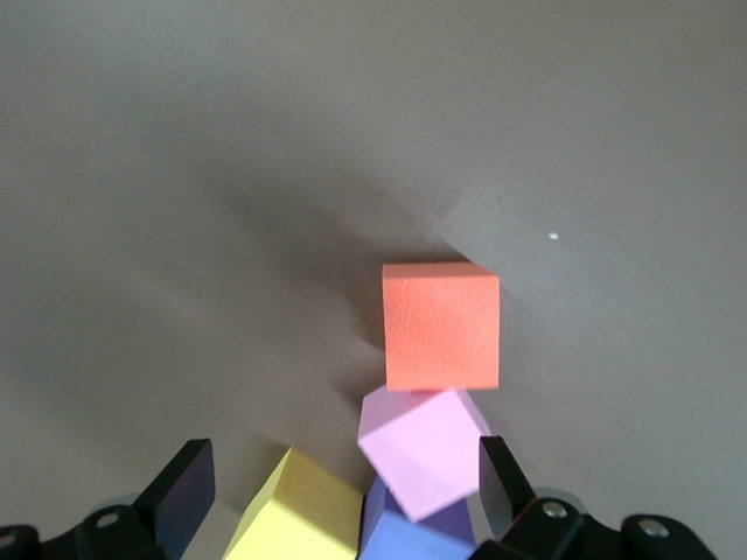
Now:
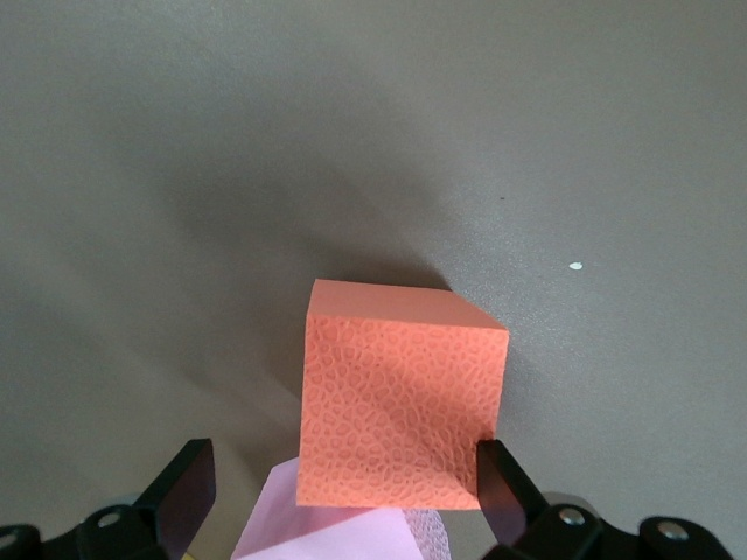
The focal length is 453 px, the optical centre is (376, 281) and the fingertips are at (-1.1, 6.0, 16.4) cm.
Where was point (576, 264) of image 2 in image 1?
[553, 235]
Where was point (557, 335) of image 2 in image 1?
[546, 283]
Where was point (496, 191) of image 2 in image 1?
[495, 193]
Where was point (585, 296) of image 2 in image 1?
[563, 256]
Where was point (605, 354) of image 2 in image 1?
[581, 292]
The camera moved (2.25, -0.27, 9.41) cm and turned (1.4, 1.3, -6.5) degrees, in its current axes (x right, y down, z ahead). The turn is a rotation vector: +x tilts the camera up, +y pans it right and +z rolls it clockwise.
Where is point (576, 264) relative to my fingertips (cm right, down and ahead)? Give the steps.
In image 1: (553, 235)
Lens distortion: small
Without the rotation = (553, 235) rotated by (-1.4, -1.3, 6.5) degrees = (544, 266)
Shift in x = 544 - 576 = -32 px
Pixels from centre = 544 - 376 = 168 px
Depth = (focal length * move right - pixels from centre * move ahead) / shift = (453 * 2.25 - 168 * 9.41) / (-32) = (1019.25 - 1580.88) / (-32) = -561.63 / (-32) = 17.6 cm
Right of the camera = (x - centre x) * depth / focal length = (576 - 376) * 17.6 / 453 = 7.8 cm
Down from the camera = (y - centre y) * depth / focal length = (264 - 281) * 17.6 / 453 = -0.7 cm
From the fingertips = (right, down, depth) - fingertips = (7.8, -0.7, 17.6) - (-1.1, 6.0, 16.4) = (8.9, -6.7, 1.2) cm
Would closing now pinch that exact spot? no
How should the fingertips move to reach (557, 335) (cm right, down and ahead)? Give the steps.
In image 1: (546, 283)
Lens distortion: small
Without the rotation = (546, 283) rotated by (-1.4, -1.3, 6.5) degrees = (533, 313)
Shift in x = 533 - 557 = -24 px
Pixels from centre = 533 - 376 = 157 px
Depth = (focal length * move right - pixels from centre * move ahead) / shift = (453 * 2.25 - 157 * 9.41) / (-24) = (1019.25 - 1477.37) / (-24) = -458.12 / (-24) = 19.1 cm
Right of the camera = (x - centre x) * depth / focal length = (557 - 376) * 19.1 / 453 = 7.6 cm
Down from the camera = (y - centre y) * depth / focal length = (335 - 281) * 19.1 / 453 = 2.3 cm
From the fingertips = (right, down, depth) - fingertips = (7.6, 2.3, 19.1) - (-1.1, 6.0, 16.4) = (8.7, -3.7, 2.7) cm
Would closing now pinch that exact spot? no
